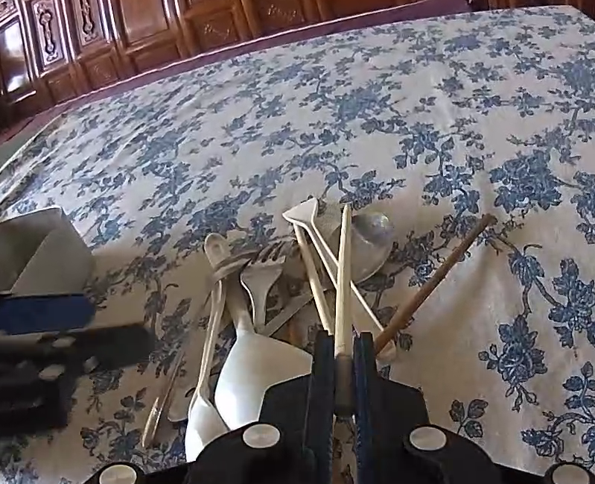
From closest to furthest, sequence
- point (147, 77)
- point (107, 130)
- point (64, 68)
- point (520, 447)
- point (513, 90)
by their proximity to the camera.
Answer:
1. point (520, 447)
2. point (513, 90)
3. point (107, 130)
4. point (147, 77)
5. point (64, 68)

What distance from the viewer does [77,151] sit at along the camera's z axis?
61.1 cm

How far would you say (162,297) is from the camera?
300mm

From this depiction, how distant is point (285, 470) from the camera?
75 mm

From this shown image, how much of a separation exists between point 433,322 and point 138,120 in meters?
0.549

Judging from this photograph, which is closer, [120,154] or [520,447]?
[520,447]

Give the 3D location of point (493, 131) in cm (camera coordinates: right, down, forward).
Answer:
(15.5, -8.8, 33.4)

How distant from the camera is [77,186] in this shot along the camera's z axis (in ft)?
1.619

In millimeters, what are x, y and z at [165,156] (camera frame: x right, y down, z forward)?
(-144, -91, 480)

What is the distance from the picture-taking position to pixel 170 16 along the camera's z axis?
52.44 inches

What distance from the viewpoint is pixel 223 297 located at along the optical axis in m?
0.263

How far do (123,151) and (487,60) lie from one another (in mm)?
444

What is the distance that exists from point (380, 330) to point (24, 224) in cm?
32.7

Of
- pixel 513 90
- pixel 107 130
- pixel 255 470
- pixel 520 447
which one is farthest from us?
pixel 107 130

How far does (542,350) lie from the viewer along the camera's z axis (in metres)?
0.187

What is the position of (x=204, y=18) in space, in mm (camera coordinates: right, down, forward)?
(-307, -699, 1309)

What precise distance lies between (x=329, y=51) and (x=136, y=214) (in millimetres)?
371

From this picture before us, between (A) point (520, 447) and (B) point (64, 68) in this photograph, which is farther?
(B) point (64, 68)

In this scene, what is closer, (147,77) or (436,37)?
(436,37)

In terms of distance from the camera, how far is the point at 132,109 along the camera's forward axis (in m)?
0.681

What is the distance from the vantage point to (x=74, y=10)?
4.588 feet

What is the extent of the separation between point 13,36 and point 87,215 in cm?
167.4

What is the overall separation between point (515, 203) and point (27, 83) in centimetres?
194.7
